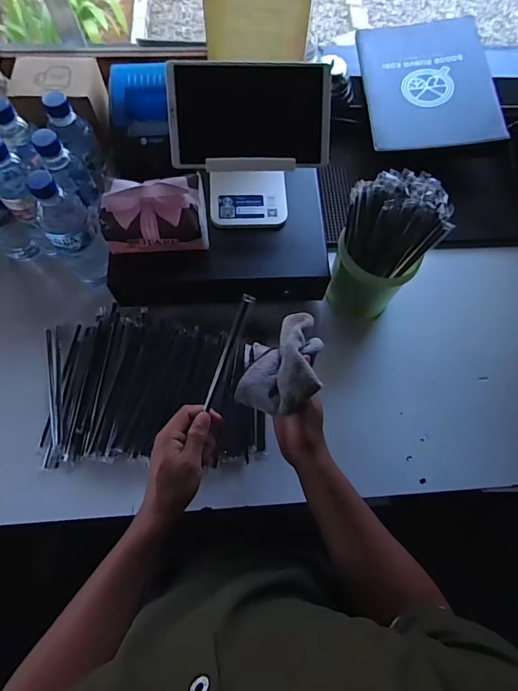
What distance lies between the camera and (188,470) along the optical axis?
457 mm

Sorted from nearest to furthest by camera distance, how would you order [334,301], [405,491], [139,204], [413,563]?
[413,563] → [139,204] → [405,491] → [334,301]

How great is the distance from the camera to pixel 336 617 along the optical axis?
0.324m

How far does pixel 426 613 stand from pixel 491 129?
2.479 feet

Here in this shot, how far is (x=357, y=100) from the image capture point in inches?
30.96

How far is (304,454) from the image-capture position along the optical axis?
48.1 cm

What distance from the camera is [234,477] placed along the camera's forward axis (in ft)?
1.926

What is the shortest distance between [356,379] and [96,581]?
18.05 inches

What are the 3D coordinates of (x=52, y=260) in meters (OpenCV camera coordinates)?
(-0.356, -0.146, 0.697)

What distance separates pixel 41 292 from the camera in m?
0.703

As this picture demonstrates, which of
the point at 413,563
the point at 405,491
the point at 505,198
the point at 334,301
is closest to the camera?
the point at 413,563

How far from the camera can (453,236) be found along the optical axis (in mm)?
933

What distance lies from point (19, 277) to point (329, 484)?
0.609 meters

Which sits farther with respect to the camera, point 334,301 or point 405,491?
point 334,301

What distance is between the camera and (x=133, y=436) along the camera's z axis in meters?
0.574

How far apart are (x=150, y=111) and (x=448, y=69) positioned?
0.578m

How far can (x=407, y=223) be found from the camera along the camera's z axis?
0.536 meters

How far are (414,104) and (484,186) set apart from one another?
0.239 metres

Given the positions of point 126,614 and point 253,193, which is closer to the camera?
point 126,614

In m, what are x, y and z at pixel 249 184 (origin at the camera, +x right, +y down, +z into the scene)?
(-0.016, -0.262, 0.655)

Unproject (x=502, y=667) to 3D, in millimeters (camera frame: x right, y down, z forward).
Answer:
(167, 221, 277)

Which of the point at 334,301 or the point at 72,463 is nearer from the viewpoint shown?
the point at 72,463

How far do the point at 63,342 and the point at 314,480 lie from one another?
0.445 metres
